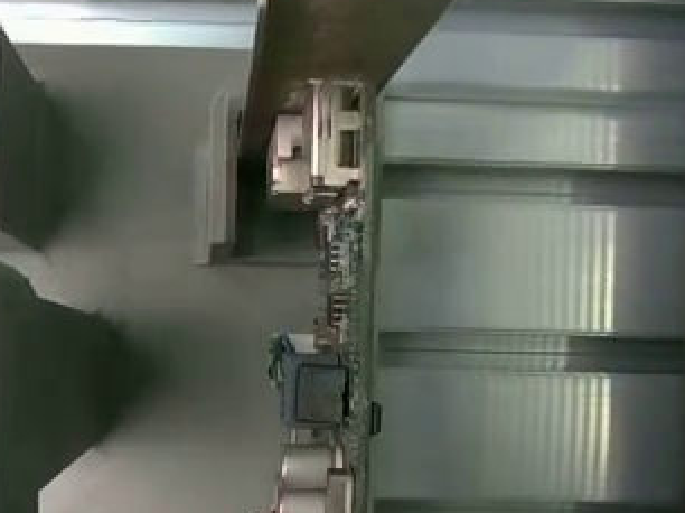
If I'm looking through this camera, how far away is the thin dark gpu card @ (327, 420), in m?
0.127 m.

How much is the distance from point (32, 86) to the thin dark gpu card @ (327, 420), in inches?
4.0 in.

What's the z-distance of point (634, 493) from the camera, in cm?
21.4 cm.

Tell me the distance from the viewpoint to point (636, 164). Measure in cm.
22.2 cm.

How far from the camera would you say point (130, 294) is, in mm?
198 mm.

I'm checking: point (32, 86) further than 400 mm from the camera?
No.

